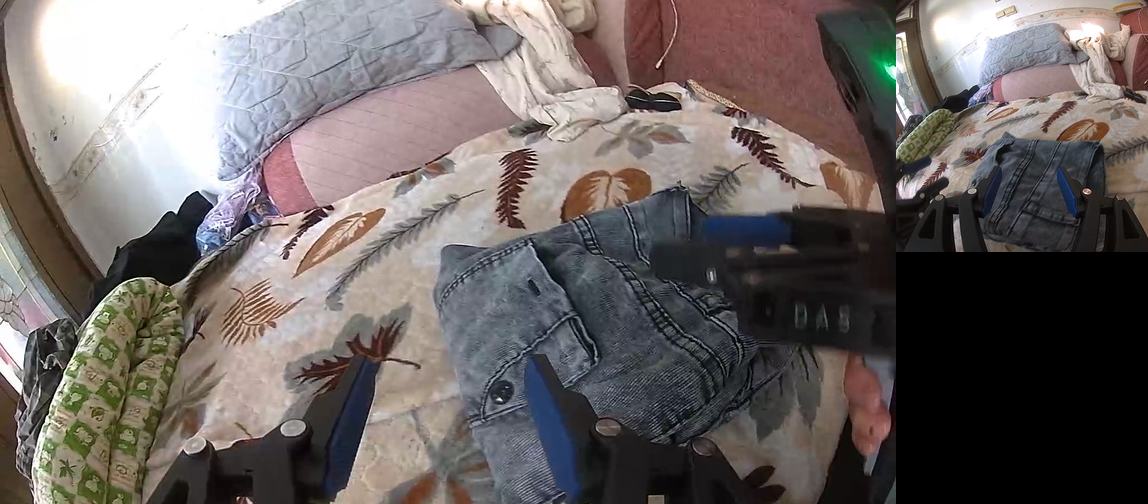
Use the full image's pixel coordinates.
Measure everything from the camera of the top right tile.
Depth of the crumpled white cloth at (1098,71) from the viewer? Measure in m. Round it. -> 0.43 m.
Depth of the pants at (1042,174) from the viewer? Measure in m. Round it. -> 0.17 m.
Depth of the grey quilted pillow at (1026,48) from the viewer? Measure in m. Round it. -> 0.54 m.
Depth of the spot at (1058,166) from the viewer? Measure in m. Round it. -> 0.17 m.
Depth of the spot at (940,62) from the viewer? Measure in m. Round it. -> 1.01 m.
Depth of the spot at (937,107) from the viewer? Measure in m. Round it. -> 0.68 m.
